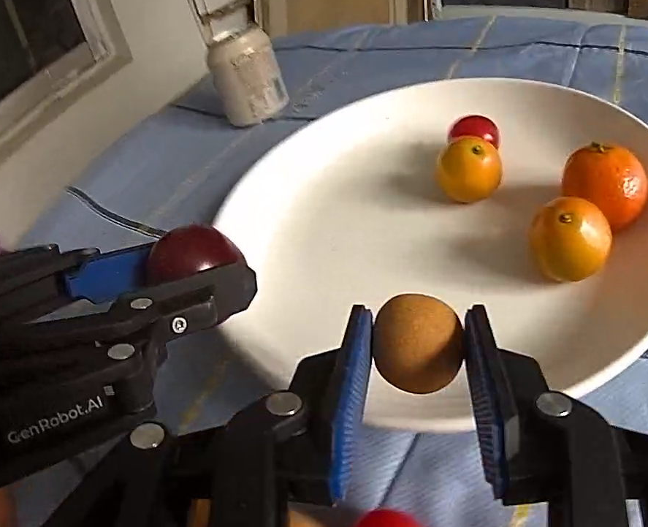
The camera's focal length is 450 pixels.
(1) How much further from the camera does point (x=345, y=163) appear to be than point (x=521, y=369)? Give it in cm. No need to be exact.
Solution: 22
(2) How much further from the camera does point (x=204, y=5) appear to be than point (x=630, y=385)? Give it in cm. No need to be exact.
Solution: 117
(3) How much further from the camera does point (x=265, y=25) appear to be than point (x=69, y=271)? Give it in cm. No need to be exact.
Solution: 125
